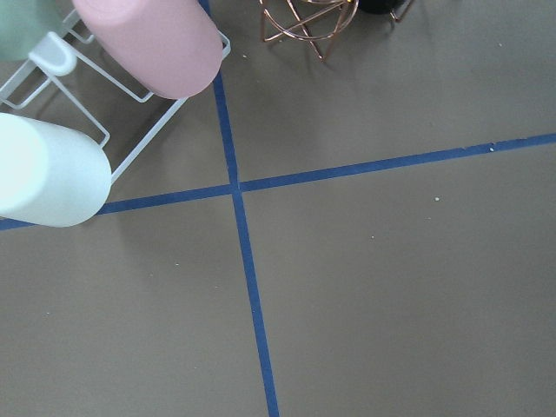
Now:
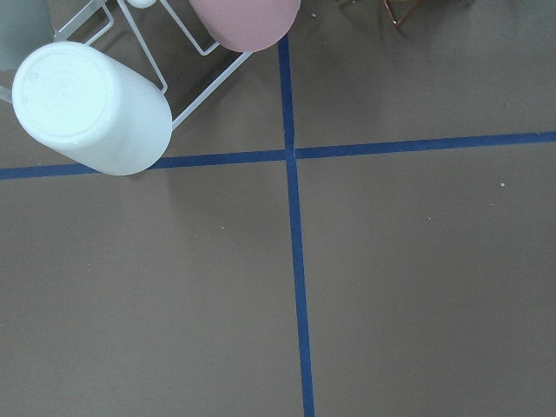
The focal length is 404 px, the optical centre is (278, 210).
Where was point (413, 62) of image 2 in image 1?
[342, 93]
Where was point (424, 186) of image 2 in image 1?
[364, 206]
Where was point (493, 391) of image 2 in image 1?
[451, 395]
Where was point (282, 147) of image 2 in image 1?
[227, 182]
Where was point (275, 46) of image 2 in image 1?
[210, 89]
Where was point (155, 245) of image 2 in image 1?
[111, 288]
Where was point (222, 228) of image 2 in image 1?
[176, 265]
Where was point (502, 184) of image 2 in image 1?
[436, 198]
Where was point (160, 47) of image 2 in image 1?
[101, 98]
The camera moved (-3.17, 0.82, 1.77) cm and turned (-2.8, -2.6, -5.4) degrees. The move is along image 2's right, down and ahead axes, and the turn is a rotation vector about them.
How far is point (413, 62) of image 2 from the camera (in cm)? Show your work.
In image 1: (342, 93)
Lens distortion: small
Without the rotation = (342, 93) rotated by (2.8, 2.6, 5.4) degrees = (374, 78)
Parallax in x = 374 - 413 = -39 px
Pixels from centre = 374 - 278 = 96 px
Depth = (focal length × move right - pixels from centre × move ahead) / parallax = (404 × (-3.17) - 96 × 1.77) / (-39) = (-1280.68 - 169.92) / (-39) = -1450.6 / (-39) = 37.2 cm
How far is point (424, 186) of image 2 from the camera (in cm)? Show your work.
In image 1: (364, 206)
Lens distortion: small
Without the rotation = (364, 206) rotated by (2.8, 2.6, 5.4) degrees = (384, 195)
Parallax in x = 384 - 424 = -40 px
Pixels from centre = 384 - 278 = 106 px
Depth = (focal length × move right - pixels from centre × move ahead) / parallax = (404 × (-3.17) - 106 × 1.77) / (-40) = (-1280.68 - 187.62) / (-40) = -1468.3 / (-40) = 36.7 cm
